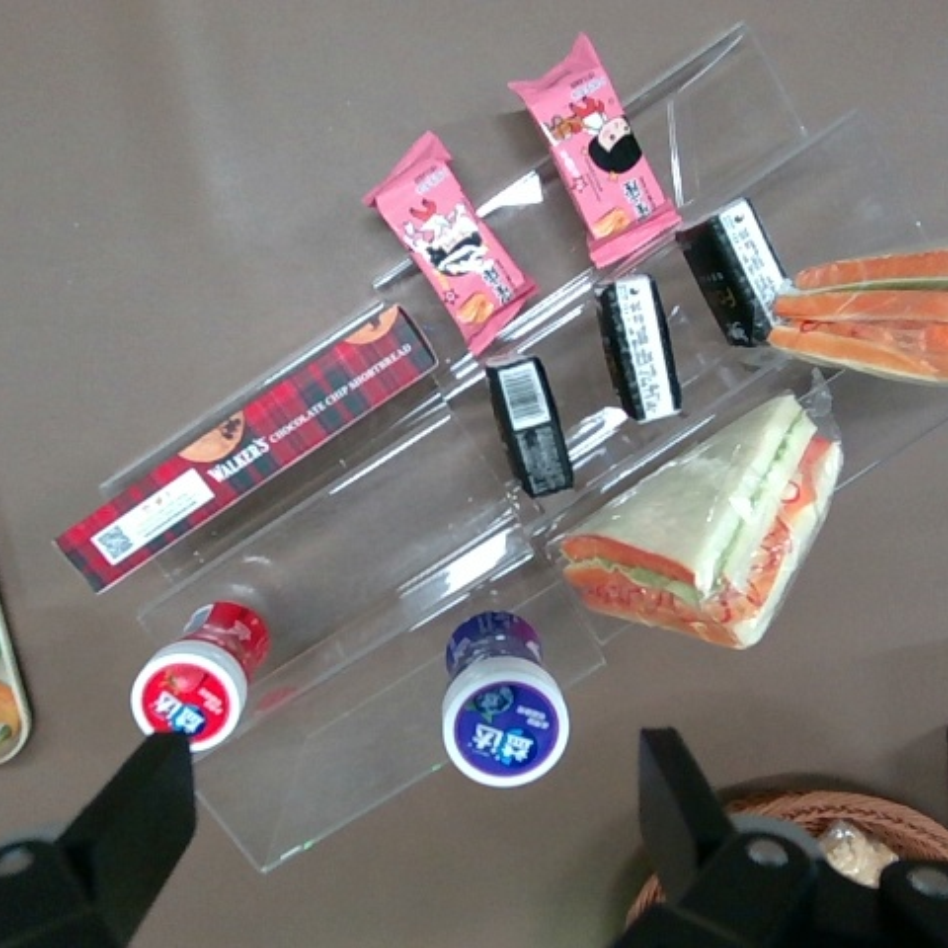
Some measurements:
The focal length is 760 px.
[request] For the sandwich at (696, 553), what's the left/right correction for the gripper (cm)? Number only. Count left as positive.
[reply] -9.7
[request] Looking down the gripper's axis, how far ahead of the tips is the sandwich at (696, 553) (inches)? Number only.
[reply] 5.7
